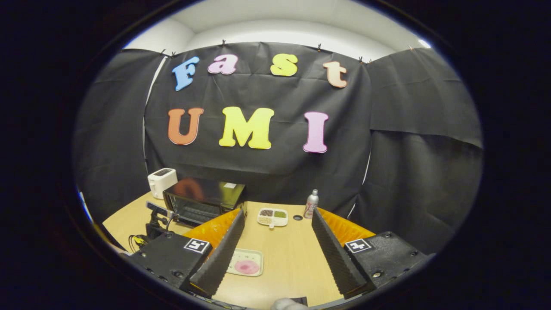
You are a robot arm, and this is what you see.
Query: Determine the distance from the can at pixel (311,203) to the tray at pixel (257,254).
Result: Approximately 40.2 cm.
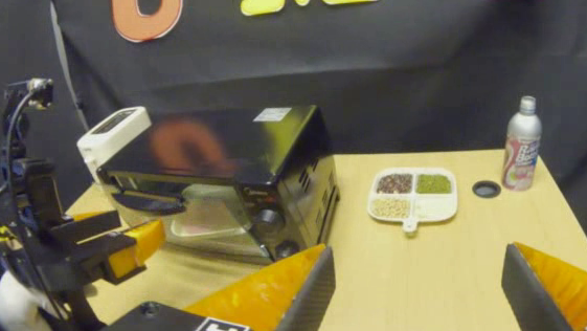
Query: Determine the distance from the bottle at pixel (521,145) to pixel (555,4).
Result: Approximately 41.5 cm.
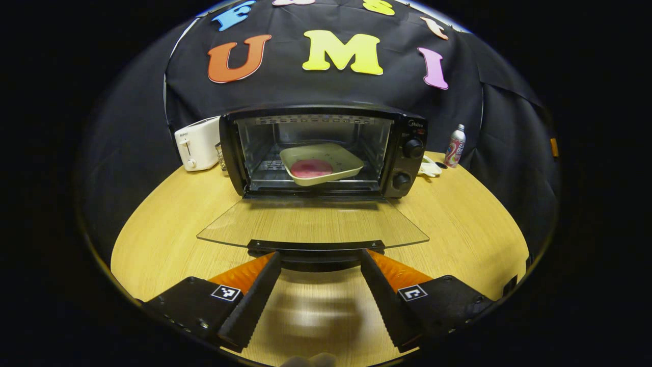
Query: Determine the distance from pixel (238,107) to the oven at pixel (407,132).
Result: Approximately 69.6 cm.
